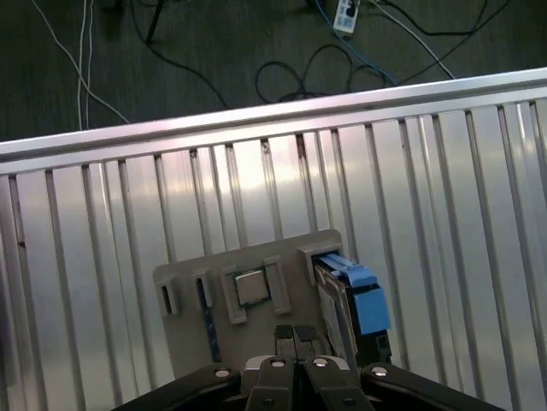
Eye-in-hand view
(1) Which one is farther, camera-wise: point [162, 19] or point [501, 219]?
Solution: Point [162, 19].
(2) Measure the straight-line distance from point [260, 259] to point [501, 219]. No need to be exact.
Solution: 282 mm.
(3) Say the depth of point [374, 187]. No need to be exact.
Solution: 385 mm.
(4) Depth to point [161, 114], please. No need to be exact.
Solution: 1219 mm.
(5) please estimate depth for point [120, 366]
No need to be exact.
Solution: 366 mm.
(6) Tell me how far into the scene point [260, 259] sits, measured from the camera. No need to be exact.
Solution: 367 mm.
